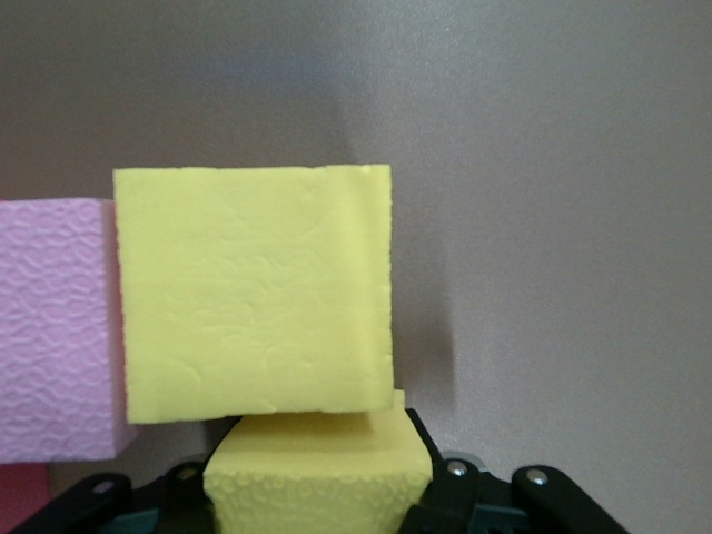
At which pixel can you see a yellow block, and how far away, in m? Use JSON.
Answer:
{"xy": [319, 473], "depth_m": 0.099}

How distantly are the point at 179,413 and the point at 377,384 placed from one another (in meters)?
0.046

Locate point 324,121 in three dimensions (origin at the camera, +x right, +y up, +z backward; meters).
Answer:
(-0.013, 0.055, -0.161)

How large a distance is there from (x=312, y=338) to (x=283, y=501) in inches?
1.52

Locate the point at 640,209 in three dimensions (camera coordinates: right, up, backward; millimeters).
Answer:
(110, 23, -167)

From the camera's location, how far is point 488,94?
16.3 centimetres

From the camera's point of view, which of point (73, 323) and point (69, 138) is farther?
point (69, 138)

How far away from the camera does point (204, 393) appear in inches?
3.90

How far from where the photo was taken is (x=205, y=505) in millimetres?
92

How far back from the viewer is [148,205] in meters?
0.098

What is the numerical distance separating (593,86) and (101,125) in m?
0.186

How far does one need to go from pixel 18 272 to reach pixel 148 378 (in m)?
0.037

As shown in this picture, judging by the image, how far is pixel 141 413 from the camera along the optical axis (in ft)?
0.325

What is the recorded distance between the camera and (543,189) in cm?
16.5

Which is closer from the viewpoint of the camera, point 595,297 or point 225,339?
point 225,339

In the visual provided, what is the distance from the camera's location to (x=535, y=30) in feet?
0.536

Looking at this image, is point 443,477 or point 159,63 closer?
point 443,477

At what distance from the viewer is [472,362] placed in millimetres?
166
